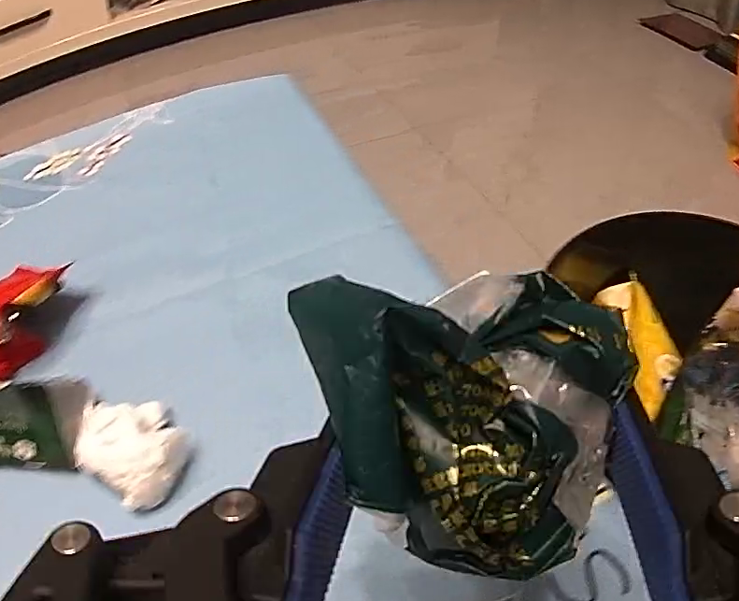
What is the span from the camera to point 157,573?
0.233 ft

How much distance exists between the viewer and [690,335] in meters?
0.367

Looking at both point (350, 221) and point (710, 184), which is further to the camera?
point (710, 184)

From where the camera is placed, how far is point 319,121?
17.46 inches

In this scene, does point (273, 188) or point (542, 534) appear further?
point (273, 188)

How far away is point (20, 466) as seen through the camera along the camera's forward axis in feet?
0.823

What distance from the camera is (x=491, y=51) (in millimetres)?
1485

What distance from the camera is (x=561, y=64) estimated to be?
1.420m

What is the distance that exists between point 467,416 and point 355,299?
3.0 cm

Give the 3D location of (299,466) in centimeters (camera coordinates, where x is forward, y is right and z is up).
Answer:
(9.1, -1.2, -2.7)

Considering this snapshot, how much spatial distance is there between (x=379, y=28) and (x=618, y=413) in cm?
173.9

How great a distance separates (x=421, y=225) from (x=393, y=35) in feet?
2.874

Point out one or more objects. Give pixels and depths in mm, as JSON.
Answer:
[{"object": "table", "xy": [200, 232], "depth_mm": 360}, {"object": "white tissue", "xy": [136, 458], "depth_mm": 228}, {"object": "red wrapper", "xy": [4, 319], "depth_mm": 266}, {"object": "crumpled dark green wrapper", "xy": [479, 428], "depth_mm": 103}]

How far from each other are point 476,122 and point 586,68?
1.543 ft

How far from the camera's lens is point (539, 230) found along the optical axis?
0.960 metres

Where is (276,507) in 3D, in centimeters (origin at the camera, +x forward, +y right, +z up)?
(8.1, -1.5, -3.0)

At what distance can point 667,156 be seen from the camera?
1102mm

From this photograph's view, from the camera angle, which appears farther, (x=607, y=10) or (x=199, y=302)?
(x=607, y=10)
